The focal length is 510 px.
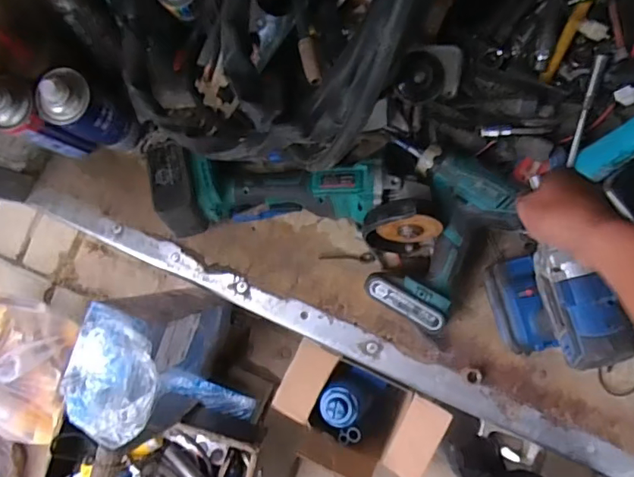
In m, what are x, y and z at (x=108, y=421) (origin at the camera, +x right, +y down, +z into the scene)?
(-0.230, 0.202, 0.566)

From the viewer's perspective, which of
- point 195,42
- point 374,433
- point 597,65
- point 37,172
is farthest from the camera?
point 374,433

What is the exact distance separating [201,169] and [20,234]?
627 millimetres

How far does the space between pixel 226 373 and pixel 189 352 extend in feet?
0.759

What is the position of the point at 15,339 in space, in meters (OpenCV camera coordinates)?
(-0.533, 0.179, 0.906)

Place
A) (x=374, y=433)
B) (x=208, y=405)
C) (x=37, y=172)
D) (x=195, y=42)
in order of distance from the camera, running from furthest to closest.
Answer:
(x=208, y=405), (x=374, y=433), (x=37, y=172), (x=195, y=42)

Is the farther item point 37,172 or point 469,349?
point 37,172

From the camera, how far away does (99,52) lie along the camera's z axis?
62.6cm

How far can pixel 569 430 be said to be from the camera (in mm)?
647

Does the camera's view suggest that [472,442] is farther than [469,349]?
Yes

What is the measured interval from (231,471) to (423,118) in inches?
25.68

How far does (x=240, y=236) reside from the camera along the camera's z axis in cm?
70.7

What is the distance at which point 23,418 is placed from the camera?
36.77 inches

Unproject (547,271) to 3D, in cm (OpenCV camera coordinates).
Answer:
(20.5, 2.9, 45.5)

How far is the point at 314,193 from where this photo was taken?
62.0cm

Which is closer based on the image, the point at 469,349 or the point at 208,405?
the point at 469,349

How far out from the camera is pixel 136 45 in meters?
0.600

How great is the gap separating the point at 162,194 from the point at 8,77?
21.0 cm

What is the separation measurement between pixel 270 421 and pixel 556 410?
1.727ft

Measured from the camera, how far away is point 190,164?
0.639m

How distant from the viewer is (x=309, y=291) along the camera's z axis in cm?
69.2

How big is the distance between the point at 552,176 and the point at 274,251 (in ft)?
1.254

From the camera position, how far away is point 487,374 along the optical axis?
2.181ft
